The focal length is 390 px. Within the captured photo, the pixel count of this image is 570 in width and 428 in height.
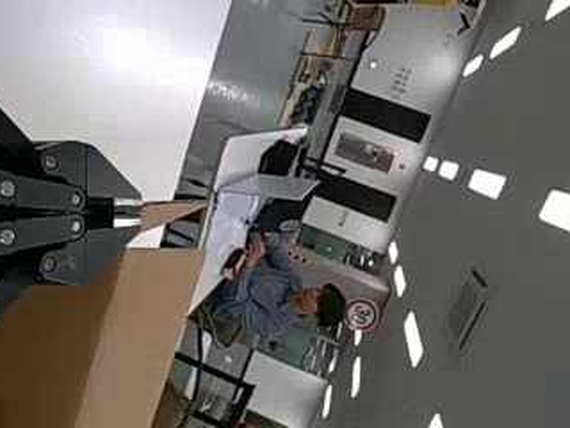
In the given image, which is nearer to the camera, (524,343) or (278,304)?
(278,304)

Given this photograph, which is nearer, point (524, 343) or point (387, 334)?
point (524, 343)

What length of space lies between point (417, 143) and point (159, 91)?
10307 millimetres

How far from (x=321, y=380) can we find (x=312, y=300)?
10.50 m

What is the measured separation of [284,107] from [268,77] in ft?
2.84

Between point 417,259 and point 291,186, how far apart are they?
20.764 feet

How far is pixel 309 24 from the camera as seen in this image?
13.394 feet

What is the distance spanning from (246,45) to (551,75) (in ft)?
11.78

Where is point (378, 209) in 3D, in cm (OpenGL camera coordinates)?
(256.9, 12.6, -1050.6)

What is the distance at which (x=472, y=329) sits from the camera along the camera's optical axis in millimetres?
3792

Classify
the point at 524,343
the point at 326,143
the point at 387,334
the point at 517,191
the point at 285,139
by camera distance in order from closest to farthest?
1. the point at 285,139
2. the point at 524,343
3. the point at 517,191
4. the point at 387,334
5. the point at 326,143

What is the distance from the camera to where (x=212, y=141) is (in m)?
2.66

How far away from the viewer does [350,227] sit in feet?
35.42

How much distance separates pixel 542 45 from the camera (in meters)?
4.84

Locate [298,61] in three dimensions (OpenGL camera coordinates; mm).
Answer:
(151, 1688, -4244)

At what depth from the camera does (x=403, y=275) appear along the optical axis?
7.67 meters

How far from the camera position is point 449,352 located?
413.0 centimetres

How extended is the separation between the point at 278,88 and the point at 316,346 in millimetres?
9096

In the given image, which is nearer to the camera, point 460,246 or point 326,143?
point 460,246

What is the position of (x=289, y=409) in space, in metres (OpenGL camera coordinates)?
(0.130, -5.388, -10.611)

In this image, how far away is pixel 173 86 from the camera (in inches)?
18.75

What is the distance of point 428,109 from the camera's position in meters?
9.67

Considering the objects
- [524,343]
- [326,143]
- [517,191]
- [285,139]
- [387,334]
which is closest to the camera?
[285,139]
